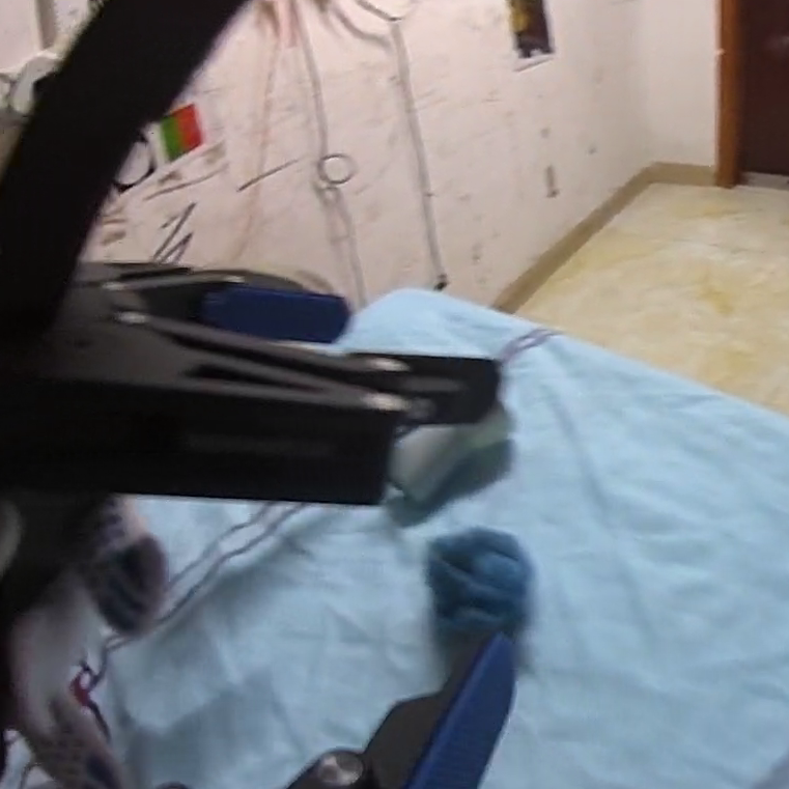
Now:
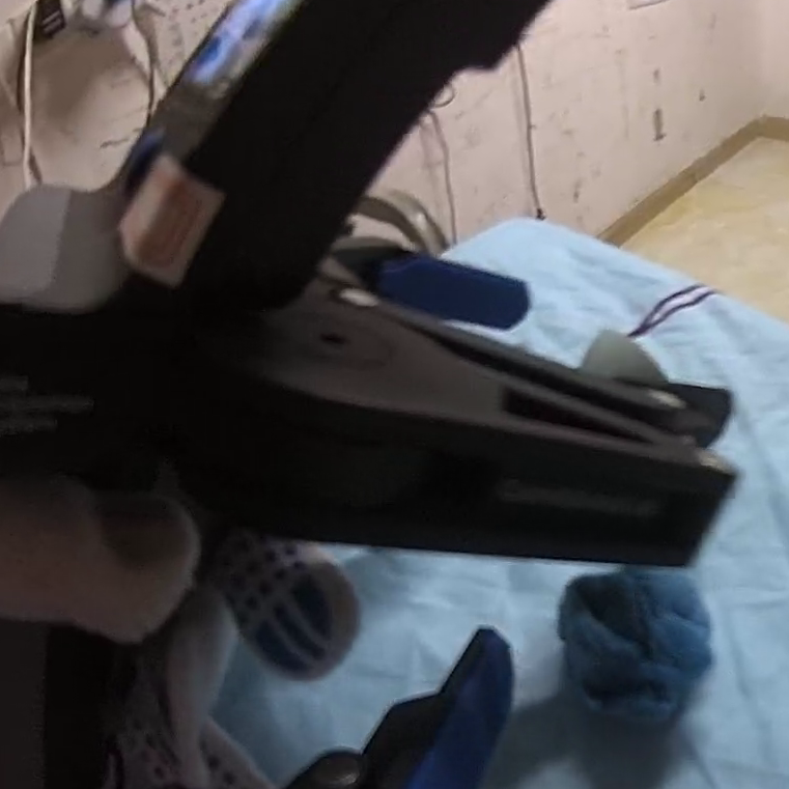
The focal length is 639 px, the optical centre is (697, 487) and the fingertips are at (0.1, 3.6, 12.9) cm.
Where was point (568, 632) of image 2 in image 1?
[431, 579]
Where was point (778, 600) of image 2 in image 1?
[589, 552]
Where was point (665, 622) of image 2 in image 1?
[489, 559]
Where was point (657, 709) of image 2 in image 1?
[486, 621]
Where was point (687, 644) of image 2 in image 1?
[505, 573]
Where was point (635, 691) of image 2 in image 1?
[465, 604]
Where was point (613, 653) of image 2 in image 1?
[452, 581]
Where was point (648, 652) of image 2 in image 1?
[475, 578]
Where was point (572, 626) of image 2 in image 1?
[433, 573]
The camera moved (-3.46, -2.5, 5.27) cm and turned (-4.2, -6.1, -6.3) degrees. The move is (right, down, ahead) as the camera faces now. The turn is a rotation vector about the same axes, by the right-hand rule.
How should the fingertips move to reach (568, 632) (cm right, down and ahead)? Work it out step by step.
In image 1: (431, 579)
Lens distortion: large, but it has little effect on this depth
Without the rotation = (431, 579) rotated by (4.2, 6.1, 6.3) degrees = (503, 504)
Disparity in y = 504 − 632 = -128 px
Pixels from centre = 504 − 487 = 17 px
Depth = (focal length × move down − pixels from centre × move ahead) / disparity = (639 × (-2.5) − 17 × 5.27) / (-128) = (-1597.5 − 89.59) / (-128) = -1687.09 / (-128) = 13.2 cm
Right of the camera = (x − centre x) × depth / focal length = (568 − 697) × 13.2 / 639 = -2.7 cm
Down from the camera = (y − centre y) × depth / focal length = (632 − 487) × 13.2 / 639 = 3.0 cm
From the fingertips = (right, down, depth) − fingertips = (-2.7, 3.0, 13.2) − (0.1, 3.6, 12.9) = (-2.8, -0.6, 0.3) cm
Between the fingers? maybe
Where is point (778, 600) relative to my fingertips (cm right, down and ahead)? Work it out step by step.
In image 1: (589, 552)
Lens distortion: small
Without the rotation = (589, 552) rotated by (4.2, 6.1, 6.3) degrees = (654, 496)
Disparity in x = 654 − 778 = -124 px
Pixels from centre = 654 − 697 = -43 px
Depth = (focal length × move right − pixels from centre × move ahead) / disparity = (639 × (-3.46) − (-43) × 5.27) / (-124) = (-2210.94 − (-226.61)) / (-124) = -1984.33 / (-124) = 16.0 cm
Right of the camera = (x − centre x) × depth / focal length = (778 − 697) × 16.0 / 639 = 2.0 cm
Down from the camera = (y − centre y) × depth / focal length = (600 − 487) × 16.0 / 639 = 2.8 cm
From the fingertips = (right, down, depth) − fingertips = (2.0, 2.8, 16.0) − (0.1, 3.6, 12.9) = (1.9, -0.8, 3.1) cm
Between the fingers? no
